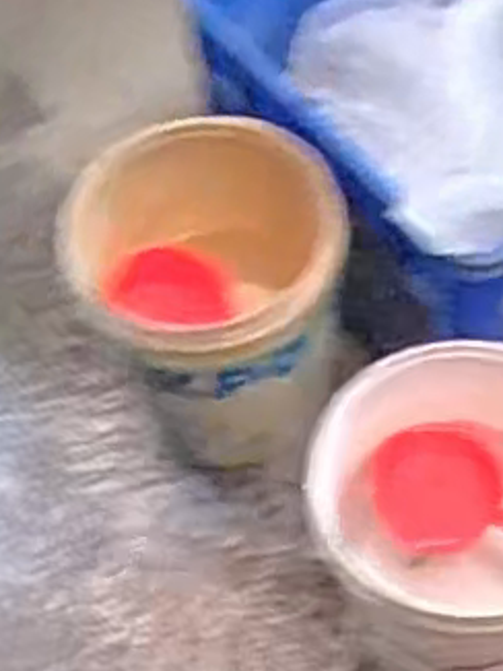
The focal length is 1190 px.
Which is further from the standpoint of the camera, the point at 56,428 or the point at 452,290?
the point at 56,428

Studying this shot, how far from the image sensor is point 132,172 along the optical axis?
1469 millimetres

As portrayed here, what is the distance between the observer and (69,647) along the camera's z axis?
1422mm

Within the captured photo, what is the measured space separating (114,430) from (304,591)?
34.1 cm

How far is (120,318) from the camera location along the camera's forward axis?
125.9 cm

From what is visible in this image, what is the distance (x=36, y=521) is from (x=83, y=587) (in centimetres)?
11.4

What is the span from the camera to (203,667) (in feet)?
4.568

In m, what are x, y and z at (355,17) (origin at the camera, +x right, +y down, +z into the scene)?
(0.134, -0.403, 1.552)

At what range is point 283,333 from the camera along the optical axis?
4.265 feet

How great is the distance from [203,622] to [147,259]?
44.5 cm

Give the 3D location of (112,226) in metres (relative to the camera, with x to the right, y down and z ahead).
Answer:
(-0.175, -0.136, 1.530)

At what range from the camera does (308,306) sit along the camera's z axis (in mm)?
1290

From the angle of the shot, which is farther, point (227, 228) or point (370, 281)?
point (227, 228)

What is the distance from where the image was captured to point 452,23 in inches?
56.92

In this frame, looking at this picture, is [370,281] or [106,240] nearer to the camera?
[370,281]

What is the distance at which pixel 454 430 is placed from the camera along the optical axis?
4.072 ft

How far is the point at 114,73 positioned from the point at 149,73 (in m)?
0.050

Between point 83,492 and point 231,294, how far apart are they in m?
0.319

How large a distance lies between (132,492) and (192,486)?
3.04 inches

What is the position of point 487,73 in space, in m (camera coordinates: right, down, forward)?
(0.270, -0.298, 1.380)

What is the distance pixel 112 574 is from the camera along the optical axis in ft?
4.861
